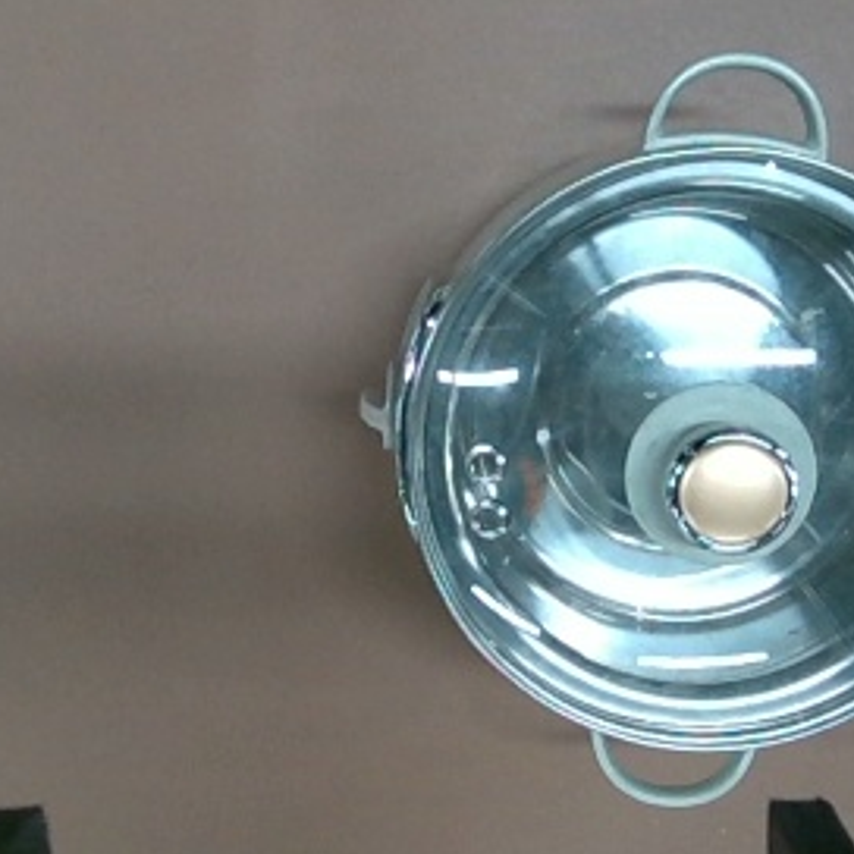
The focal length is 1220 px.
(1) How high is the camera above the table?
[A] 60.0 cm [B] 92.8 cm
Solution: A
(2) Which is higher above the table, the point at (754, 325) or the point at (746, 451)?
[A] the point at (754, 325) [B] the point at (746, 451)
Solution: B
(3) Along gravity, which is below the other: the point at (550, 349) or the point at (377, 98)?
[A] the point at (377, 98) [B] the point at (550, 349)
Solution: A
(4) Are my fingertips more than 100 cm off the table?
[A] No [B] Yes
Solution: A
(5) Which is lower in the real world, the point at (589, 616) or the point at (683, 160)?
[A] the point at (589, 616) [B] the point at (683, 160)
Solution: A
